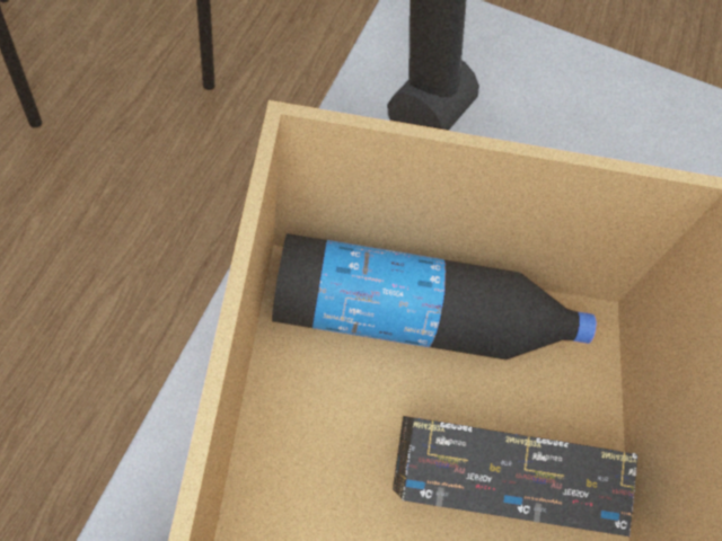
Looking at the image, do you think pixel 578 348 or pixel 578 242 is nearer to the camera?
pixel 578 242

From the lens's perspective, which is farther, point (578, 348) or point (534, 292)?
point (578, 348)

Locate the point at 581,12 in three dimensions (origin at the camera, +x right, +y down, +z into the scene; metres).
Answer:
(0.560, -0.656, 2.003)

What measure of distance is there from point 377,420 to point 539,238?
236 mm

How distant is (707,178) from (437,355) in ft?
0.979

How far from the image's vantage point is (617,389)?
31.54 inches

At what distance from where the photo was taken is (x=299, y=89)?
1771 millimetres

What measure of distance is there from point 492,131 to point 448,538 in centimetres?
48.0

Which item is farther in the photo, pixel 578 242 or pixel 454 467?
pixel 578 242

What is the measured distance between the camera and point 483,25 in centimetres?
102.8

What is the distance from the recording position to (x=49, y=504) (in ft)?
4.217

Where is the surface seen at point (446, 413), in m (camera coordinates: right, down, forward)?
(0.083, 0.140, 0.765)

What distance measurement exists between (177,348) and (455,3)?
949 mm

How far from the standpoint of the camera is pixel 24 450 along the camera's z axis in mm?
1321

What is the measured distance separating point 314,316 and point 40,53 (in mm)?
1315

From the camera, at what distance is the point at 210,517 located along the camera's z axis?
60.4cm

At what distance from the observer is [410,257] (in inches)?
29.55

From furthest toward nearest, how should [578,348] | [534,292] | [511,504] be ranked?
1. [578,348]
2. [534,292]
3. [511,504]

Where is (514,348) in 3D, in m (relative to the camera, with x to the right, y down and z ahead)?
(0.145, 0.074, 0.743)

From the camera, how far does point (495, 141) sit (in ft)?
2.146

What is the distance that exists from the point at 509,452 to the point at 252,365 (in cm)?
25.9

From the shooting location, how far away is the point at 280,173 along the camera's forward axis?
712 millimetres

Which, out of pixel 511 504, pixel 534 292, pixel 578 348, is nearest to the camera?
pixel 511 504
